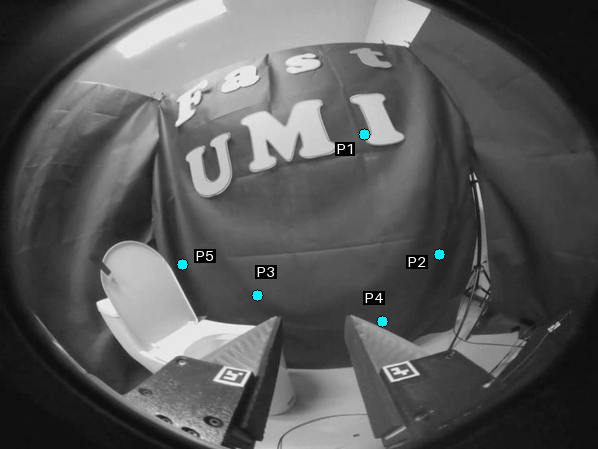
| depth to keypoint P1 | 0.698 meters |
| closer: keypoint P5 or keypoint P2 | Keypoint P2 |
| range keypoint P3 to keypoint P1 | 0.877 meters |
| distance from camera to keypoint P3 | 0.785 meters |
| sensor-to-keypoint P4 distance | 0.696 meters |
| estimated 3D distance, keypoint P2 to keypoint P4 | 0.400 meters |
